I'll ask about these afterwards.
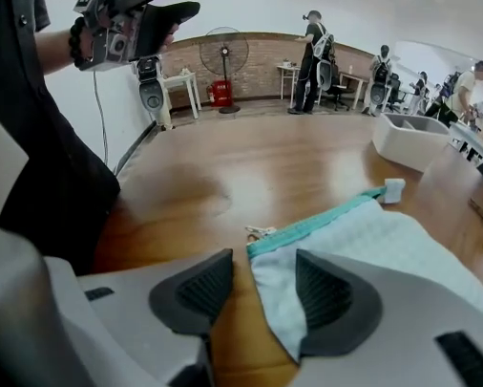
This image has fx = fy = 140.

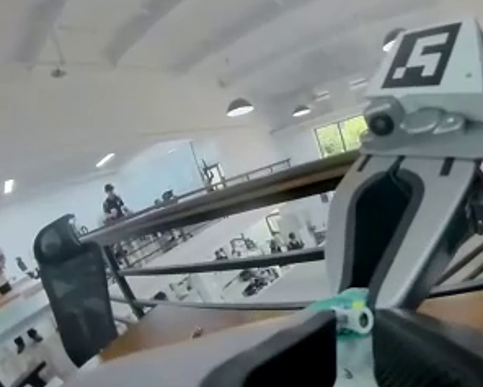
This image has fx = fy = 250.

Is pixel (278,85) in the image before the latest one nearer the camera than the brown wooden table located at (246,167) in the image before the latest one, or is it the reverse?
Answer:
Checking pixel (278,85) in the image before the latest one against the brown wooden table located at (246,167) in the image before the latest one, the one with less depth is the brown wooden table located at (246,167) in the image before the latest one.
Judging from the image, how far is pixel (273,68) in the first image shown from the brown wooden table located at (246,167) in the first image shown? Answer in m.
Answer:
A string stretched from pixel (273,68) in the first image shown to the brown wooden table located at (246,167) in the first image shown would measure 3.4 m.
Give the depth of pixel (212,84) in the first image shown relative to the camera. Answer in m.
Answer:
Measured from the camera, pixel (212,84) in the first image shown is 2.5 m away.
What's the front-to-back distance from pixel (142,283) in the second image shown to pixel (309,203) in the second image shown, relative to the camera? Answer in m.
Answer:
From the camera, pixel (309,203) in the second image shown is more distant than pixel (142,283) in the second image shown by 2.3 m.
